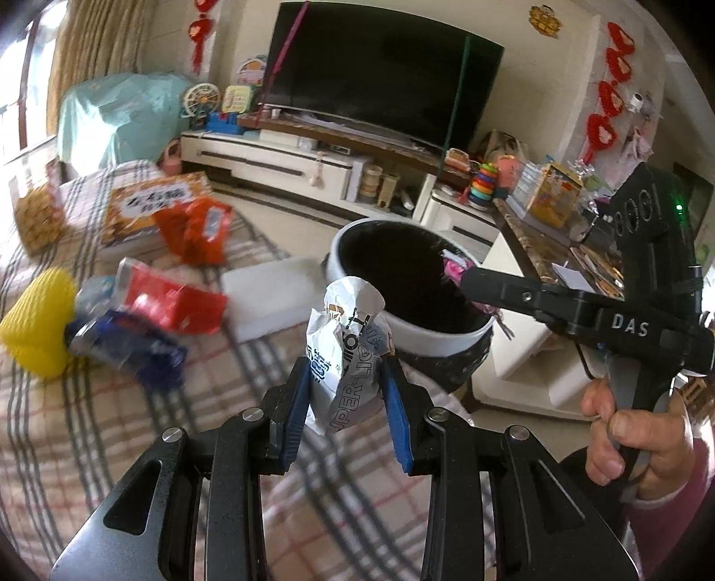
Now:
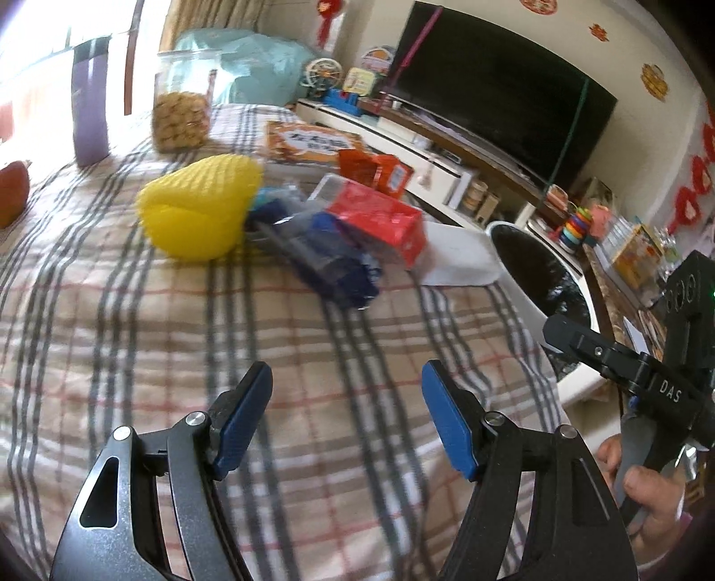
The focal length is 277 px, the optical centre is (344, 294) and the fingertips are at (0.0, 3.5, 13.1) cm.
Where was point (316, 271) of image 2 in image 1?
[119, 371]
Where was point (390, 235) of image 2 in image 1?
[163, 319]
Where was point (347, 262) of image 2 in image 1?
[139, 356]
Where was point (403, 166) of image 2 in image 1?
[219, 206]
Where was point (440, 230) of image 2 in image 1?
[253, 274]
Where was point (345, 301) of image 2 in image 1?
[156, 389]
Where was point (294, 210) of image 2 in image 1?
[90, 318]
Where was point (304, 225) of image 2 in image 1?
[94, 333]
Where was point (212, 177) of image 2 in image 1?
[30, 309]
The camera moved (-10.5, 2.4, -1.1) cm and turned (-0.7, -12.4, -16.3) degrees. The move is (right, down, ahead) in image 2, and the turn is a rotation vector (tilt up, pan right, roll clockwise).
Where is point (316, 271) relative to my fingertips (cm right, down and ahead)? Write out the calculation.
Match in image 1: (119, 371)
Lens distortion: too large to triangulate
Depth by eye ≈ 17.2 cm
Right of the camera = (x − centre x) × depth / focal length = (316 − 344) × 17.2 / 277 = -1.7 cm
Down from the camera = (y − centre y) × depth / focal length = (271 − 294) × 17.2 / 277 = -1.4 cm
Offset = (right, down, depth) − fingertips = (-1.7, -1.4, 17.2) − (0.0, 3.5, 13.1) = (-1.7, -4.9, 4.1) cm
Between the fingers? no
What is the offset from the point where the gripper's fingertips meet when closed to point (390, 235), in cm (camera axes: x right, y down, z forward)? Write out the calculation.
Match in image 1: (163, 319)
Lens distortion: too large to triangulate
Depth by eye ≈ 17.2 cm
Right of the camera = (x − centre x) × depth / focal length = (390 − 344) × 17.2 / 277 = 2.9 cm
Down from the camera = (y − centre y) × depth / focal length = (235 − 294) × 17.2 / 277 = -3.7 cm
Offset = (right, down, depth) − fingertips = (2.9, -3.7, 17.2) − (0.0, 3.5, 13.1) = (2.9, -7.2, 4.1) cm
Between the fingers? no
